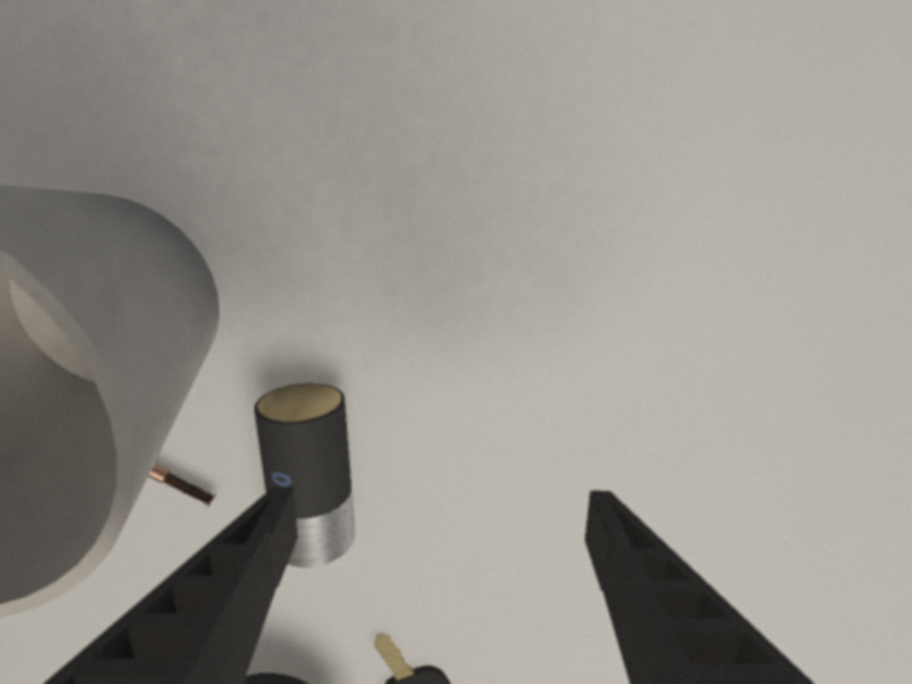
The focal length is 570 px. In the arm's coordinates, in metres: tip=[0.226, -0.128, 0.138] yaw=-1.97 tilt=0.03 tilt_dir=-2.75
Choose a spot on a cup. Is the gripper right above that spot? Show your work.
Cup: pixel (50, 401)
Spot straight below the gripper: (440, 382)
Error right in the image ≈ -0.110 m
Error up in the image ≈ 0.001 m
Image right, in the arm's axes = (cos(yaw), sin(yaw)) = (cos(-1.97), sin(-1.97)) = (-0.389, -0.921)
Image up, in the arm's axes = (-sin(yaw), cos(yaw)) = (0.921, -0.389)
Move = error right × image right + error up × image up = -0.110 × (-0.389, -0.921) + 0.001 × (0.921, -0.389) = (0.044, 0.101) m
New position = tip + move = (0.226, -0.128) + (0.044, 0.101) = (0.270, -0.027) m
Length of the move = √(0.044² + 0.101²) = 0.110 m
Lined up (within 0.02 m)? 0.110 ≥ 0.02, so no
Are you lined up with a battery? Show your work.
Battery: pixel (309, 466)
Spot straight below the gripper: (440, 382)
Error right in the image ≈ -0.038 m
Error up in the image ≈ -0.014 m
Image right, in the arm's axes = (cos(yaw), sin(yaw)) = (cos(-1.97), sin(-1.97)) = (-0.389, -0.921)
Image up, in the arm's axes = (-sin(yaw), cos(yaw)) = (0.921, -0.389)
Move = error right × image right + error up × image up = -0.038 × (-0.389, -0.921) + (-0.014) × (0.921, -0.389) = (0.002, 0.040) m
New position = tip + move = (0.226, -0.128) + (0.002, 0.040) = (0.228, -0.088) m
Length of the move = √(0.002² + 0.040²) = 0.040 m
Lined up (within 0.02 m)? 0.040 ≥ 0.02, so no
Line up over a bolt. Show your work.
Bolt: pixel (180, 485)
Spot straight below the gripper: (440, 382)
Error right in the image ≈ -0.084 m
Error up in the image ≈ -0.033 m
Image right, in the arm's axes = (cos(yaw), sin(yaw)) = (cos(-1.97), sin(-1.97)) = (-0.389, -0.921)
Image up, in the arm's axes = (-sin(yaw), cos(yaw)) = (0.921, -0.389)
Move = error right × image right + error up × image up = -0.084 × (-0.389, -0.921) + (-0.033) × (0.921, -0.389) = (0.002, 0.090) m
New position = tip + move = (0.226, -0.128) + (0.002, 0.090) = (0.228, -0.038) m
Length of the move = √(0.002² + 0.090²) = 0.090 m
Already lined up (within 0.02 m)? 0.090 ≥ 0.02, so no
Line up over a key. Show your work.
Key: pixel (403, 669)
Spot straight below the gripper: (440, 382)
Error right in the image ≈ -0.013 m
Error up in the image ≈ -0.121 m
Image right, in the arm's axes = (cos(yaw), sin(yaw)) = (cos(-1.97), sin(-1.97)) = (-0.389, -0.921)
Image up, in the arm's axes = (-sin(yaw), cos(yaw)) = (0.921, -0.389)
Move = error right × image right + error up × image up = -0.013 × (-0.389, -0.921) + (-0.121) × (0.921, -0.389) = (-0.106, 0.059) m
New position = tip + move = (0.226, -0.128) + (-0.106, 0.059) = (0.120, -0.069) m
Length of the move = √((-0.106)² + 0.059²) = 0.121 m
Already lined up (within 0.02 m)? 0.121 ≥ 0.02, so no
